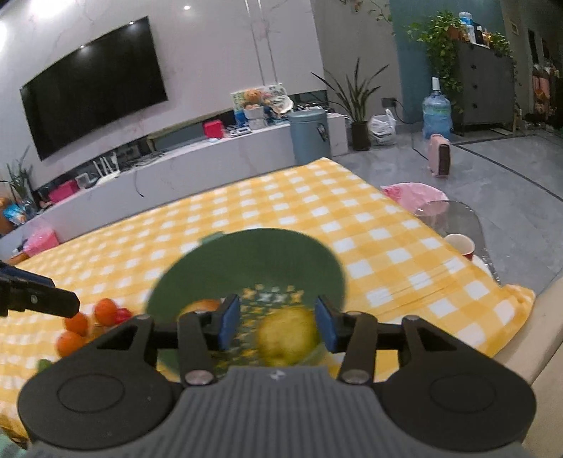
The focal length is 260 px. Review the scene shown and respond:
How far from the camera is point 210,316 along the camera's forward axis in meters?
0.102

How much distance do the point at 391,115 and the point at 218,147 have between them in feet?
4.492

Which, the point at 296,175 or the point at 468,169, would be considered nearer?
the point at 296,175

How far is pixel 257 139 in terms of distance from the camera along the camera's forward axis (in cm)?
175.3

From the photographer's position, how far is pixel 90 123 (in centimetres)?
150.1

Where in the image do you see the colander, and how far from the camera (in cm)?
(247, 254), 32.3 cm

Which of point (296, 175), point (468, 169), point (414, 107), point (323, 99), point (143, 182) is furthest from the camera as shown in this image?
point (414, 107)

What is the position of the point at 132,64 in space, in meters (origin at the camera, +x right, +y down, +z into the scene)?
(-1.035, -1.163, 1.393)

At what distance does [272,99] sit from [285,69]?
0.912 feet

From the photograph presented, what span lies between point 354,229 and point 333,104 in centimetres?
192.0

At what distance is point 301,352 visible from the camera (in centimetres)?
20.3

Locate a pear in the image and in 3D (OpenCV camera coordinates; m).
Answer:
[287, 336], at (0.005, 0.088, 0.208)

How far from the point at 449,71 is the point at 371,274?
260.8 centimetres

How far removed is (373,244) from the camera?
37.7 centimetres

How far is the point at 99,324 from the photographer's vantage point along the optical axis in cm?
31.1

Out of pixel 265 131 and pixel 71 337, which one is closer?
pixel 71 337

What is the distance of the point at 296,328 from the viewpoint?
0.698 ft

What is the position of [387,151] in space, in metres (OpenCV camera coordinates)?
(0.818, -0.603, 1.899)

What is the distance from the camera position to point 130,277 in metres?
0.418
